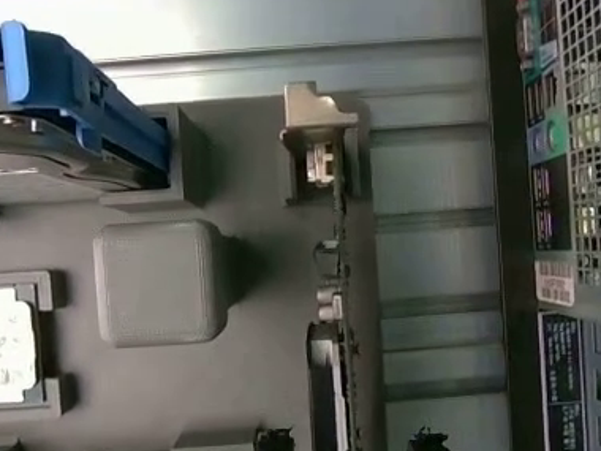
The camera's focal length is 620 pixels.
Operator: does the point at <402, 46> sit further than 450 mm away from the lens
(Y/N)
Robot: N
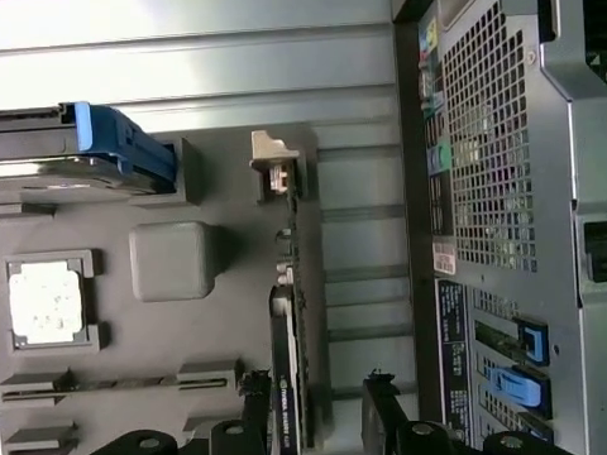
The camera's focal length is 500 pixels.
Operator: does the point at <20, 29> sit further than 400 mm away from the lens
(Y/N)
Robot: N
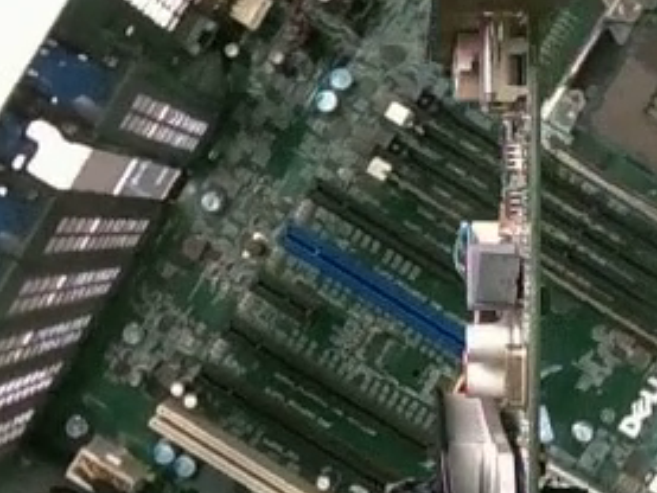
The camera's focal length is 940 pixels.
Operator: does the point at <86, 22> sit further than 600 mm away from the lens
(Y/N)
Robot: N
